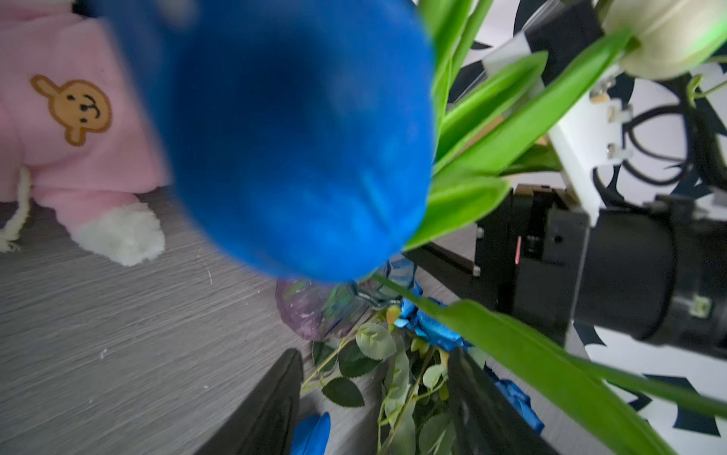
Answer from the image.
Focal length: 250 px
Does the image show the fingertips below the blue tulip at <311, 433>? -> No.
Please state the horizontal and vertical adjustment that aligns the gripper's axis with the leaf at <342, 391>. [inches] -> To center the leaf at <342, 391> on the tool axis, the gripper moves 1.1 in to the left and 6.5 in down.
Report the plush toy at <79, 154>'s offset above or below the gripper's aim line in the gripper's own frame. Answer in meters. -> The up/down move of the end effector in its own frame that lines it up with the plush toy at <79, 154> is 0.047 m up.
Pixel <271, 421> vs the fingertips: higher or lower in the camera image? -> In the camera image, pixel <271, 421> appears lower than the fingertips.
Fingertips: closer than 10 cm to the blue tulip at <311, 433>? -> No.
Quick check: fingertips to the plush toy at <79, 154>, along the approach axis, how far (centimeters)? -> The plush toy at <79, 154> is 11.2 cm ahead.
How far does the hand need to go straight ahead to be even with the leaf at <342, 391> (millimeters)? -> Roughly 88 mm.
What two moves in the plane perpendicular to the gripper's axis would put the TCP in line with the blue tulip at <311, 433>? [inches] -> Move 2.0 in to the left and 6.5 in down.
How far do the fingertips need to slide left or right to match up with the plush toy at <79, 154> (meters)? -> Something like 0.200 m to the left.
